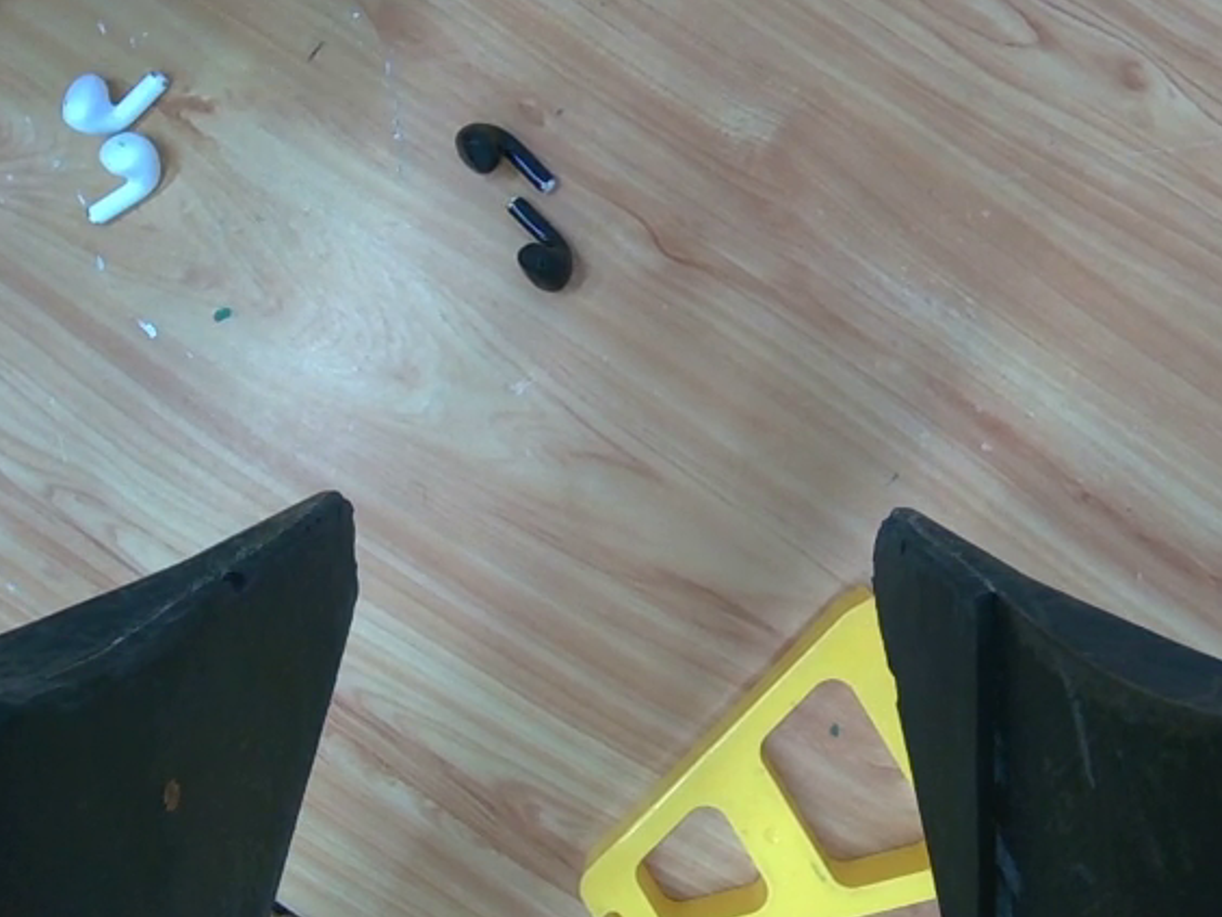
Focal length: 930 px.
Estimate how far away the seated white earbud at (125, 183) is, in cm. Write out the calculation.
Actual size ≈ 2.5 cm
Endpoints: (120, 213), (136, 134)
Size in pixels = √((136 − 120)² + (213 − 134)²) = 81 px
Distance from the camera = focal length × actual size ÷ size in pixels = 930 × 2.5 ÷ 81 = 28.7 cm
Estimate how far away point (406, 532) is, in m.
0.297
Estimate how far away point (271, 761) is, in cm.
11.5
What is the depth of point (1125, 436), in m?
0.285
